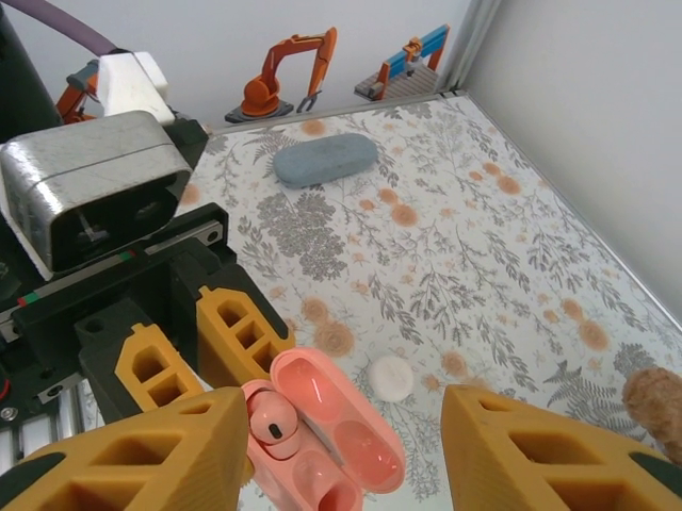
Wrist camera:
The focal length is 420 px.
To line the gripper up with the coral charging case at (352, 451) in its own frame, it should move 0.1in to the right and 2.1in down.
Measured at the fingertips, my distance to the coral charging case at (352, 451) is 2.5in.
